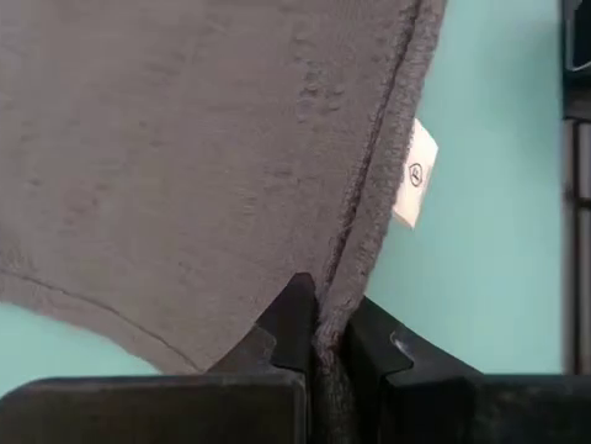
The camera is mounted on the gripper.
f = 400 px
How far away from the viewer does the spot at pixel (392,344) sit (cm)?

6.8

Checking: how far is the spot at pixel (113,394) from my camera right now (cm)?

3.5

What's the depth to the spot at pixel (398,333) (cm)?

7.2

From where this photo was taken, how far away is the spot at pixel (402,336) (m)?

0.071

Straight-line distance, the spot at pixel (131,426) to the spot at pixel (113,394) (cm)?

0.4

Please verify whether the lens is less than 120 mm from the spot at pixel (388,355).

yes

